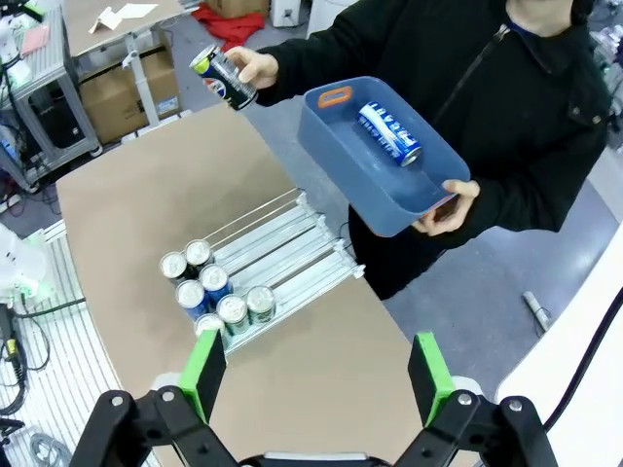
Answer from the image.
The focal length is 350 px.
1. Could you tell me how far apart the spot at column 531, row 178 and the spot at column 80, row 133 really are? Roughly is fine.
214 centimetres
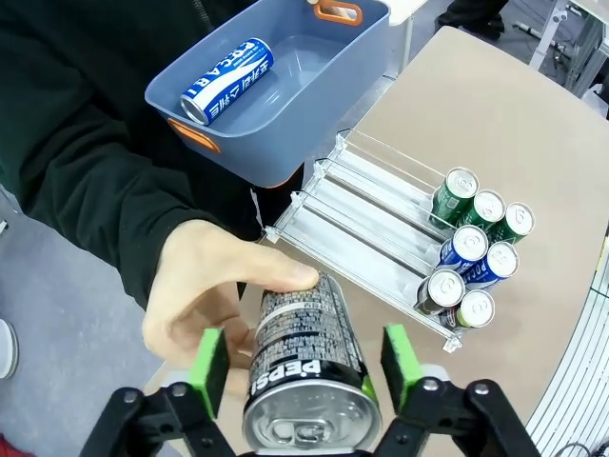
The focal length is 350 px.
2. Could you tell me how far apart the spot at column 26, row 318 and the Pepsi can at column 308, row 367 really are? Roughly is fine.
229 centimetres
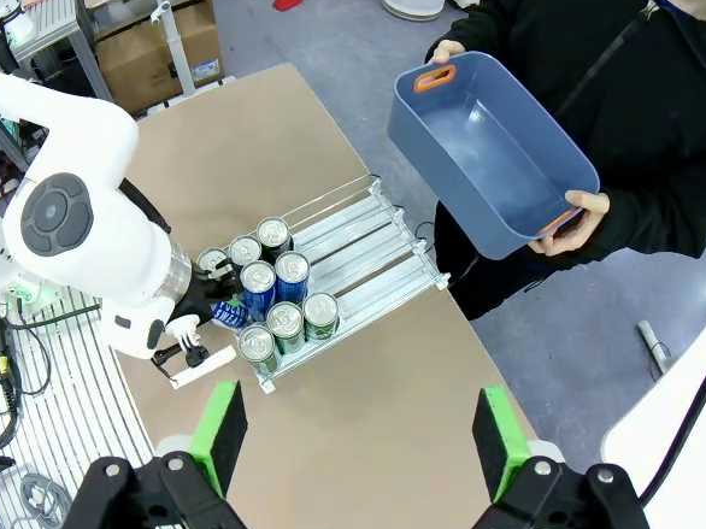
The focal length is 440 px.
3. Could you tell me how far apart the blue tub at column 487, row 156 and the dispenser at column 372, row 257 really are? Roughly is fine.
28 centimetres
